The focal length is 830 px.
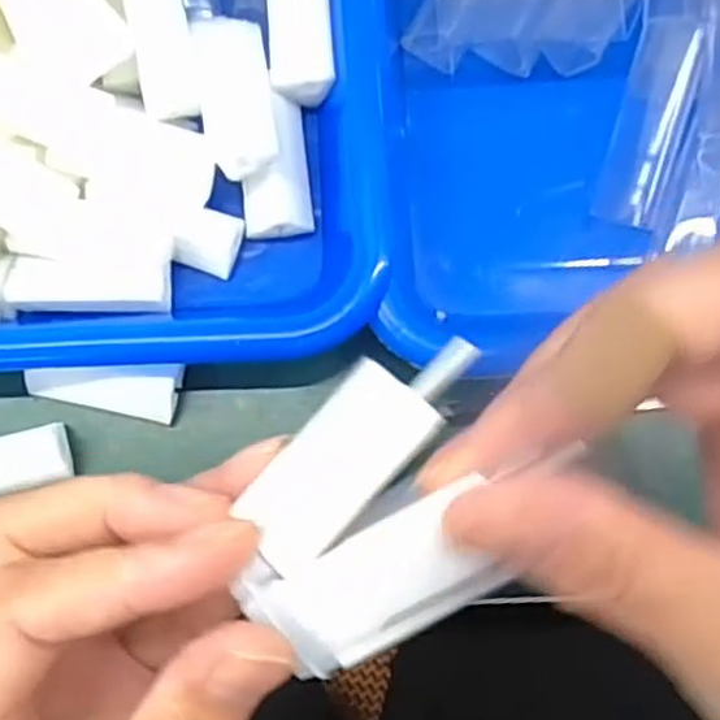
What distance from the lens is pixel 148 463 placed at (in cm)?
25.1

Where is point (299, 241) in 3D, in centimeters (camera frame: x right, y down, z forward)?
(-1.9, -3.6, 25.6)

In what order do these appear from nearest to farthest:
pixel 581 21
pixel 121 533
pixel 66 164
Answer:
1. pixel 121 533
2. pixel 66 164
3. pixel 581 21

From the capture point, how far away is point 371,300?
23.1cm

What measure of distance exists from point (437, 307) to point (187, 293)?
7.6cm

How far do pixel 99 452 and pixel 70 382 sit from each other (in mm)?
25

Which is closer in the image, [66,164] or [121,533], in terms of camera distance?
[121,533]

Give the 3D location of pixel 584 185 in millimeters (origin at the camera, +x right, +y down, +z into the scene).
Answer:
(67, -52, 263)

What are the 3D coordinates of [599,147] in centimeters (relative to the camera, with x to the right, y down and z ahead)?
(7.1, -6.3, 26.3)

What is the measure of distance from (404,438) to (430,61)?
0.15 meters

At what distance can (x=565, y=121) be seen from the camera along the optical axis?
267 millimetres

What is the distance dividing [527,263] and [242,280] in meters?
0.09

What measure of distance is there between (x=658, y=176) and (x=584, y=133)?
2.7 cm

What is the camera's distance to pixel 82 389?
244 millimetres

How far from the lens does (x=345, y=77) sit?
0.24 meters

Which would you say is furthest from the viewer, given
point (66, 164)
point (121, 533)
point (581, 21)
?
point (581, 21)

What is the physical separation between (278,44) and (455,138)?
0.202 feet

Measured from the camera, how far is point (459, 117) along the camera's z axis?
268 millimetres

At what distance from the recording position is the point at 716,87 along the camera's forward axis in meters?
0.24

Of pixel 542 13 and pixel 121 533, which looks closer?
pixel 121 533

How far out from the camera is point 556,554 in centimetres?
14.4

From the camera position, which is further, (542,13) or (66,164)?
(542,13)

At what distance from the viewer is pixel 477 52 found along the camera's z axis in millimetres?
268
